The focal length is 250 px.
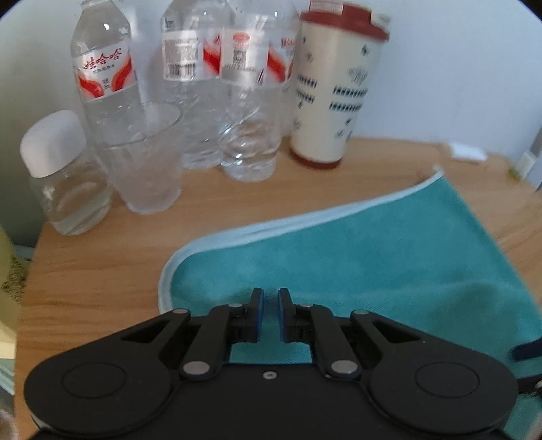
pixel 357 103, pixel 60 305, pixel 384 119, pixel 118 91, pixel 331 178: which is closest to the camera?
pixel 60 305

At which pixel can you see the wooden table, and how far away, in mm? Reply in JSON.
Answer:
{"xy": [94, 271], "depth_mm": 181}

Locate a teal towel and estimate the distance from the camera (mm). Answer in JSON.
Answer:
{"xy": [373, 257], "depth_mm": 213}

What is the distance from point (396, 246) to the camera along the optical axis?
8.78 inches

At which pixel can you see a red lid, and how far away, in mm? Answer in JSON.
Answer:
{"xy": [342, 20], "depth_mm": 152}

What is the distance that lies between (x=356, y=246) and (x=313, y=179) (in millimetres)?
98

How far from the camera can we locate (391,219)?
24.6cm

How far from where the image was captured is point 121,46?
148mm

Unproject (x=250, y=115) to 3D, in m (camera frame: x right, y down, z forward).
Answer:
(-0.019, -0.105, 0.209)

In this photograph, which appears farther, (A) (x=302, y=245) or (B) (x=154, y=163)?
(A) (x=302, y=245)

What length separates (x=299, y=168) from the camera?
29.0 centimetres

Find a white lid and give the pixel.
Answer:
(53,143)

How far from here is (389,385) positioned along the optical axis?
0.165 ft

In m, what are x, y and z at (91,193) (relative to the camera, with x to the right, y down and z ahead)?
(-0.170, -0.039, 0.197)

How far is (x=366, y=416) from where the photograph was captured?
4.3 cm

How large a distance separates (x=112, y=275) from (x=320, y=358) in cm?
18.7

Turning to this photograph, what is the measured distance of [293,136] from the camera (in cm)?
28.3

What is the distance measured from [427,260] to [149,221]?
0.269 metres

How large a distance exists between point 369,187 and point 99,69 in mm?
308

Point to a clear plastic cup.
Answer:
[145,162]

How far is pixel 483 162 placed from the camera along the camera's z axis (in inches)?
15.02

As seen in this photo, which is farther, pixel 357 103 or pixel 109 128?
pixel 357 103
